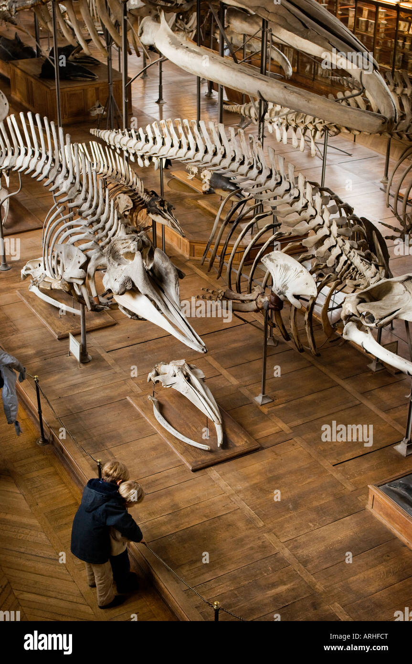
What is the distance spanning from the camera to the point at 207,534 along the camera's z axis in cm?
603

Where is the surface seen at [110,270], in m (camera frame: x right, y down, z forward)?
(-0.83, -0.53, 6.61)

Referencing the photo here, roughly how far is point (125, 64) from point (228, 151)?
2.19m

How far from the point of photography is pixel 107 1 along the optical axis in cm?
1125

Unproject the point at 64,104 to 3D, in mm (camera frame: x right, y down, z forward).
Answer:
(-2706, -4347, 14695)

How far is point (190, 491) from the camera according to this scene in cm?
642

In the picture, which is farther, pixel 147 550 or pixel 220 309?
pixel 220 309

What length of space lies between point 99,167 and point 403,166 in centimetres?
663

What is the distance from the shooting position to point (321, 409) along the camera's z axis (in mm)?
7355

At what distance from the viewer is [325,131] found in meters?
9.64

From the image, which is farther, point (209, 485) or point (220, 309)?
point (220, 309)

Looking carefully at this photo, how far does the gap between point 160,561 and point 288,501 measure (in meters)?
1.25

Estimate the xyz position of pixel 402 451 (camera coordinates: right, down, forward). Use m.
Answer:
(1.73, 1.05, 6.79)

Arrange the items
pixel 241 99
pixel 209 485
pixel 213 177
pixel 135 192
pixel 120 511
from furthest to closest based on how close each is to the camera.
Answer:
pixel 241 99
pixel 213 177
pixel 135 192
pixel 209 485
pixel 120 511

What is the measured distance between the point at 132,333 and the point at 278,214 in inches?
93.8

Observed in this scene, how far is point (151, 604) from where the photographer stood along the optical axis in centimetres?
564

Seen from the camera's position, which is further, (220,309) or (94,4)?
(94,4)

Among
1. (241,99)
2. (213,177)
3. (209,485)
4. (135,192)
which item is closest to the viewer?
(209,485)

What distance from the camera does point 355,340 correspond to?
235 inches

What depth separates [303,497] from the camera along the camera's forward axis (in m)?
6.36

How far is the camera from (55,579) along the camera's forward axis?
229 inches

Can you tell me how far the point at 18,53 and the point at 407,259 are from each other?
1115 cm
